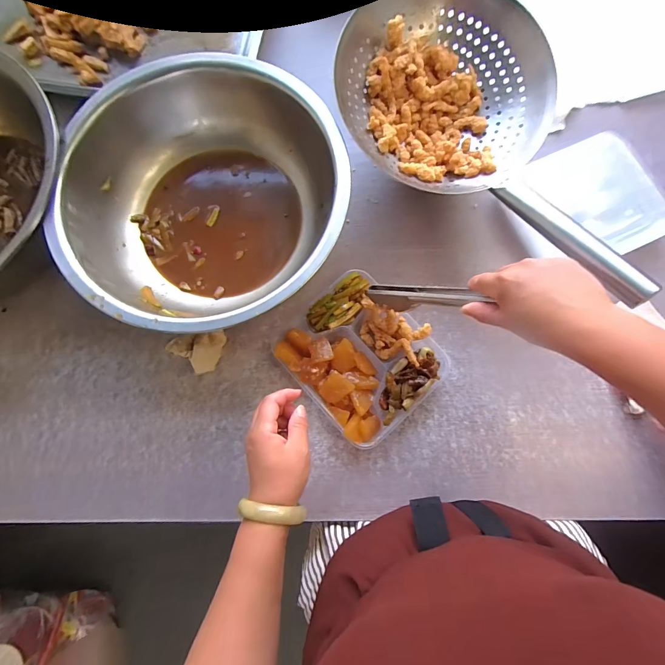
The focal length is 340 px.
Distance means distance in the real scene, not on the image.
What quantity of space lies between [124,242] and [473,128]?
562 millimetres

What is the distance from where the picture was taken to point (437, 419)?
0.49 meters

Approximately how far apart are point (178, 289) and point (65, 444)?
28.1 centimetres

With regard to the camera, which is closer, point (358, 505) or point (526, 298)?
point (526, 298)

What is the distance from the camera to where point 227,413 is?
1.655 ft

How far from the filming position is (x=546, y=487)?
18.79 inches

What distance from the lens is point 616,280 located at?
1.187 feet

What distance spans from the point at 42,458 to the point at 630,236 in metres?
0.95

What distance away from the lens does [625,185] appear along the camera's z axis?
528 millimetres

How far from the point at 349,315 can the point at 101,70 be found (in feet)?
2.12

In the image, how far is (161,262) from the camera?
54.3cm

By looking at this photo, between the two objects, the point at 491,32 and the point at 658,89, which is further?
the point at 658,89

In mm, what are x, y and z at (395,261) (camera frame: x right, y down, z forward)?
(103, -116, 556)

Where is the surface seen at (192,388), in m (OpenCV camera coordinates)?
(-0.213, 0.085, 0.519)

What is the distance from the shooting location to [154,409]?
1.672 ft

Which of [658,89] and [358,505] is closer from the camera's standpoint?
[358,505]

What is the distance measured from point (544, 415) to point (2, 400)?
807 mm

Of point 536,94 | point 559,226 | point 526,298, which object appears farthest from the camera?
point 536,94

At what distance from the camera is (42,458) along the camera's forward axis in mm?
501

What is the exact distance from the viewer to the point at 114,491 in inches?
19.30

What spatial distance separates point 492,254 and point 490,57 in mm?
283

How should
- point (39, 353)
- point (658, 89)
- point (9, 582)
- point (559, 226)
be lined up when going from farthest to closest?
point (9, 582), point (658, 89), point (39, 353), point (559, 226)

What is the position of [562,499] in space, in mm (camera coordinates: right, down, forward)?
(318, 231, 473)
